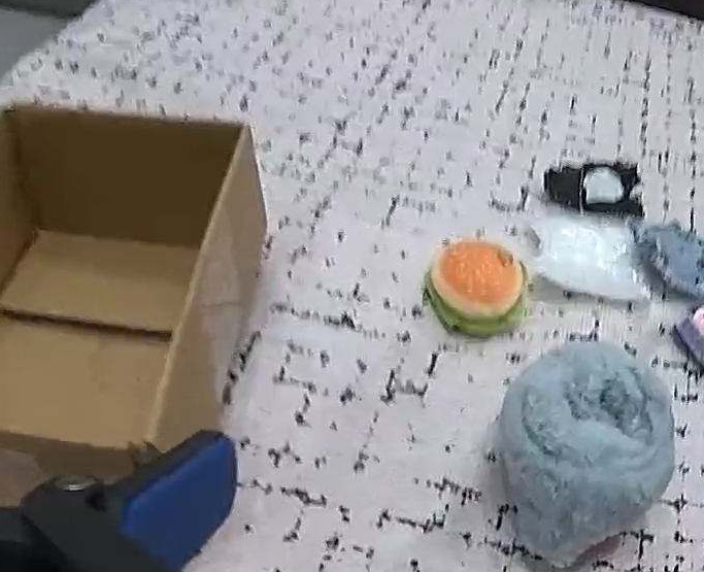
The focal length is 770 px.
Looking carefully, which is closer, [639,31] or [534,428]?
[534,428]

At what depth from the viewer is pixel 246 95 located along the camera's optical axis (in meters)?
0.569

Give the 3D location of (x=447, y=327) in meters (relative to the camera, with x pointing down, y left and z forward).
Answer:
(0.023, -0.053, 0.424)

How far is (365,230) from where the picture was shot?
1.553ft

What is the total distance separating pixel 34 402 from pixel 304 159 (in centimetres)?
24.5

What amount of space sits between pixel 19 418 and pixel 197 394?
0.405ft

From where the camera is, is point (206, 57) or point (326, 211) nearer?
point (326, 211)

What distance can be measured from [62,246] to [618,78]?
470mm

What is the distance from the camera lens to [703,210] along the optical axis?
0.497 metres

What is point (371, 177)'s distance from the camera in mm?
512

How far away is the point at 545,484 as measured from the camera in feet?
0.977

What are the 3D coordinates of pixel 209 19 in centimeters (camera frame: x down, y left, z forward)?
(-23.4, 13.3, 65.0)

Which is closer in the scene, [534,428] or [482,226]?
[534,428]

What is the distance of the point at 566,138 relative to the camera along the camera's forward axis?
55.8 cm

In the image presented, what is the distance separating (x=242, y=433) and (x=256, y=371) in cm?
3.9

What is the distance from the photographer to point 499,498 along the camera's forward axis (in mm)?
347

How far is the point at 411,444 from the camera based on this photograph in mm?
367

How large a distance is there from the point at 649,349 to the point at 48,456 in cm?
31.3

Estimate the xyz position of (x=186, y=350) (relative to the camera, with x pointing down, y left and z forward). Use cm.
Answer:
(2.6, 6.8, 30.6)

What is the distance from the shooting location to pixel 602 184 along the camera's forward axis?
485 mm

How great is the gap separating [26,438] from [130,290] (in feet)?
0.572

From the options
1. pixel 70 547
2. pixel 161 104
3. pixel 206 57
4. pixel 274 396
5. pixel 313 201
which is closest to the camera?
pixel 70 547

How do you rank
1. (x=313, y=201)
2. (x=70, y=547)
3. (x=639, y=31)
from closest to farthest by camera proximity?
1. (x=70, y=547)
2. (x=313, y=201)
3. (x=639, y=31)
